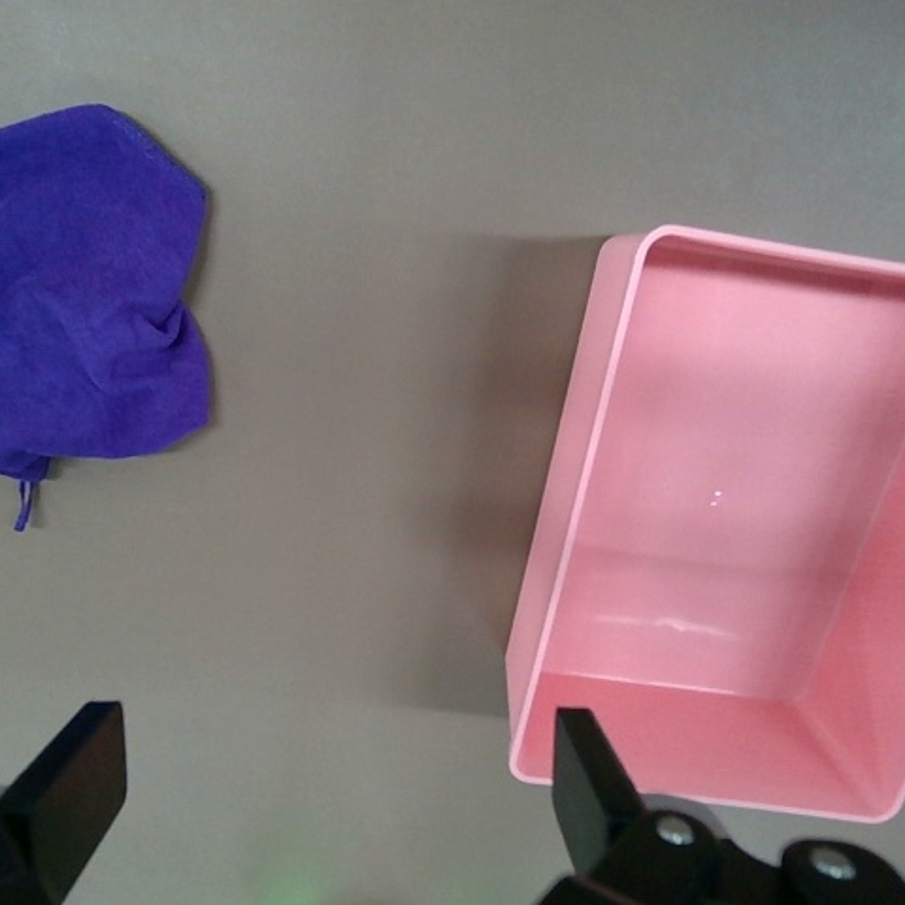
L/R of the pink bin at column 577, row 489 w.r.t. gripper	right
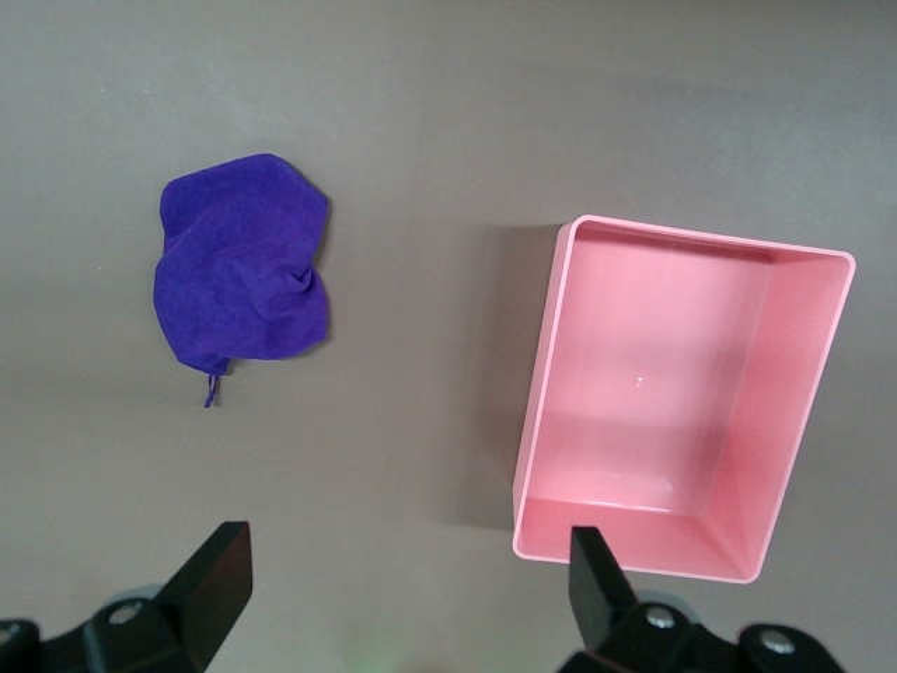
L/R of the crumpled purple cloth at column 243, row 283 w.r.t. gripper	left
